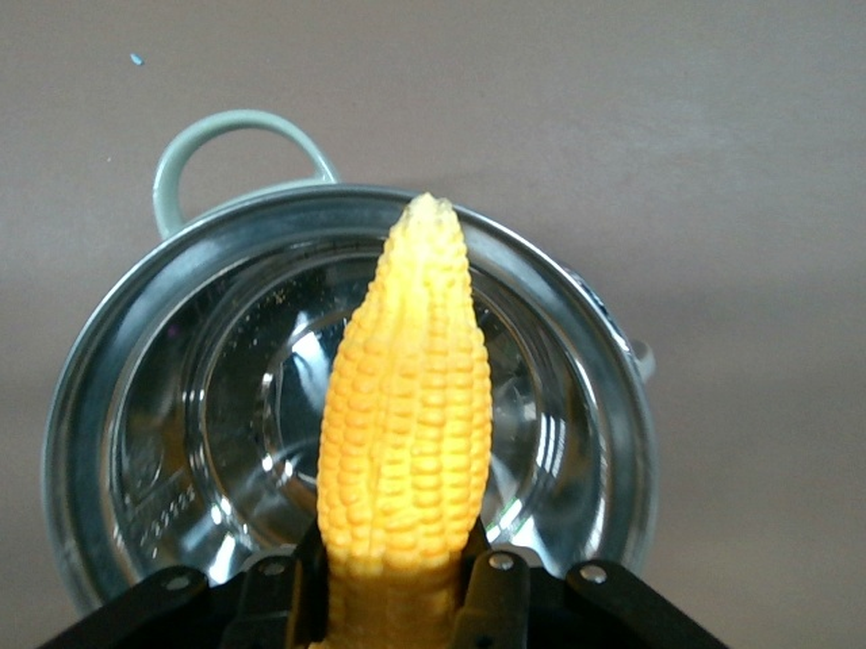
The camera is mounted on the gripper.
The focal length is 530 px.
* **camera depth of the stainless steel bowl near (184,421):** 24.8 cm
